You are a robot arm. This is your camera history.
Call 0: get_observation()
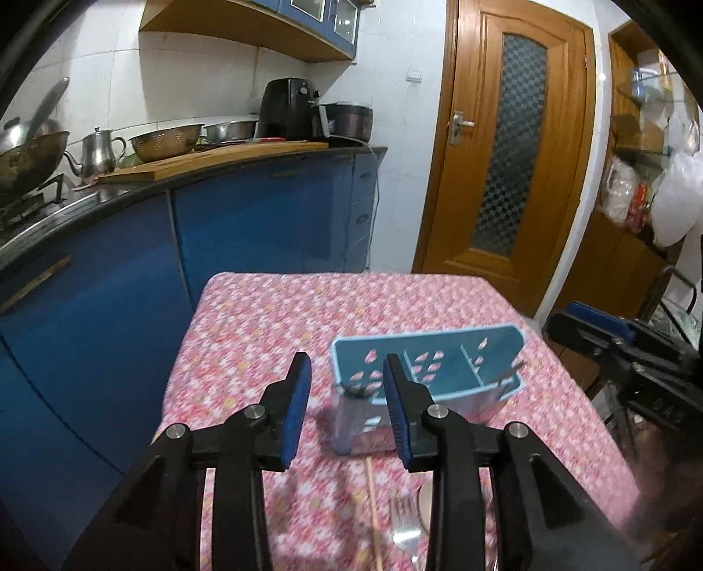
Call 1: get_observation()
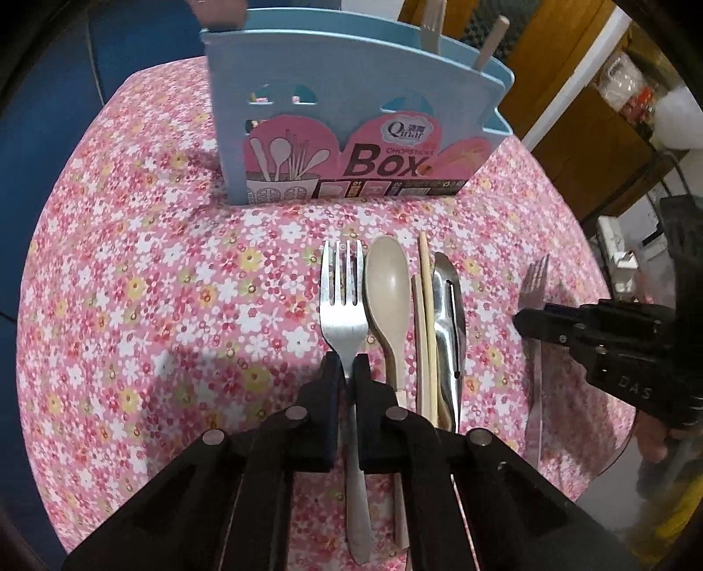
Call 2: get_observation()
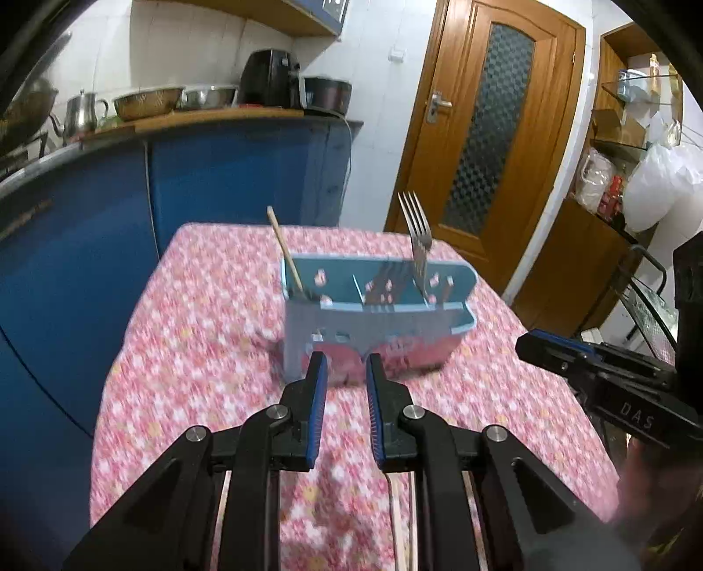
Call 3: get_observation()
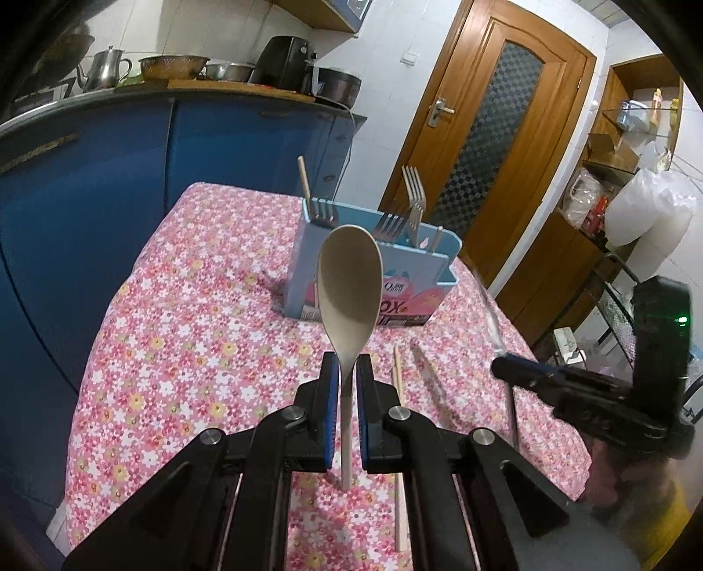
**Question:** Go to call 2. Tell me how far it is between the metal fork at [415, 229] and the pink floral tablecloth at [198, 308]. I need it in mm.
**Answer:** Around 258 mm.

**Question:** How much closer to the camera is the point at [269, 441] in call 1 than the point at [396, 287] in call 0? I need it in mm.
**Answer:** 421 mm.

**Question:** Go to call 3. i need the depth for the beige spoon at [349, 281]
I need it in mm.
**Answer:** Around 110 mm.

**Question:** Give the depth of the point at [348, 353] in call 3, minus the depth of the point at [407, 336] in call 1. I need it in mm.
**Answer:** -21 mm.

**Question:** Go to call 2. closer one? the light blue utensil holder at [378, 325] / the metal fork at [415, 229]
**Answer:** The light blue utensil holder.

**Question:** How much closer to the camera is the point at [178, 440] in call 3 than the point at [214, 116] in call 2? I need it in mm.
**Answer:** 285 mm.

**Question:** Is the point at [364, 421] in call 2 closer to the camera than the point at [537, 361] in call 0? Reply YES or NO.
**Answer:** YES.

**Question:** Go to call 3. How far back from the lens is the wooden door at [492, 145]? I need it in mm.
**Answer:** Around 1176 mm.

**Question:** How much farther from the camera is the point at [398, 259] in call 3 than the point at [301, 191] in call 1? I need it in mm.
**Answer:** 92 mm.

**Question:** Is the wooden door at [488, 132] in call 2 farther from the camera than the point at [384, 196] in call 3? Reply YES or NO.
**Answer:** NO.

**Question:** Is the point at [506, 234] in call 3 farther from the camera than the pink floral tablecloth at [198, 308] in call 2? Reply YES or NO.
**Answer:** YES.

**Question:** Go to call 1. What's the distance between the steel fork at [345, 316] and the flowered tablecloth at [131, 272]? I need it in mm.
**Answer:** Around 125 mm.

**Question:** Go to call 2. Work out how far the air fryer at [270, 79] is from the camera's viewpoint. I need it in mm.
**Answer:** Around 770 mm.

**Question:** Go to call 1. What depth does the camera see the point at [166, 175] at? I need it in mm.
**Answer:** Around 147 mm.

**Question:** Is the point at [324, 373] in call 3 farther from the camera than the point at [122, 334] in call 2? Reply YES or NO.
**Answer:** NO.

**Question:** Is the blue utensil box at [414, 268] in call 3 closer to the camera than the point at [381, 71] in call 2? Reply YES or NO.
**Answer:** YES.

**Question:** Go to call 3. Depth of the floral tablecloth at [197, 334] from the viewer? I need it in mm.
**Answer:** Around 216 mm.

